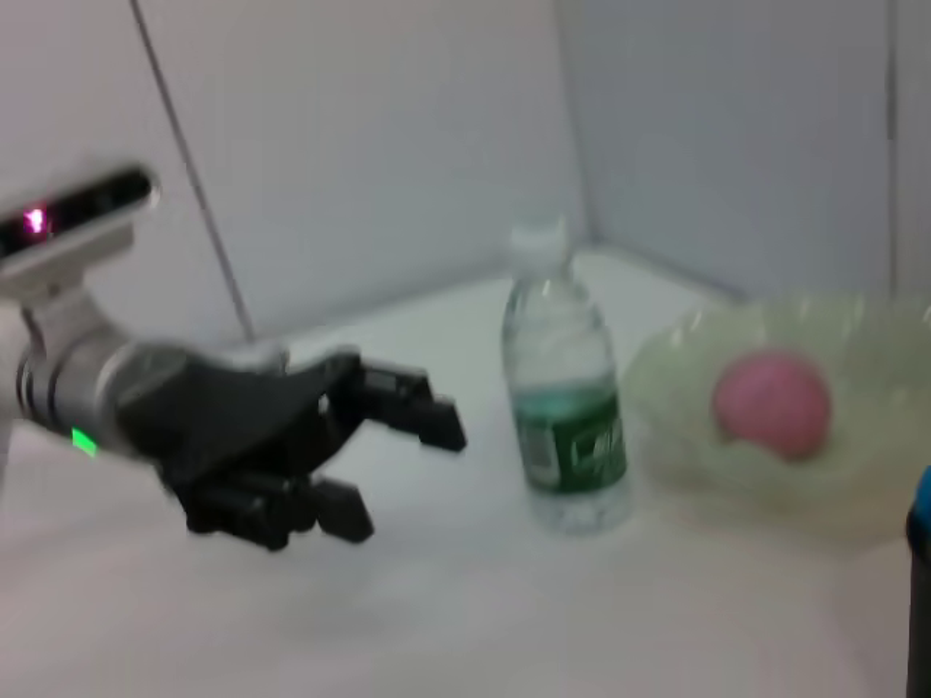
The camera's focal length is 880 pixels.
Input: Which direction, left or right, would a camera pan that heads away from the fruit plate at column 867, row 345?
Output: left
Input: Pushing it away from the image centre, which direction does the fruit plate at column 867, row 345 go: right or left?
Output: right
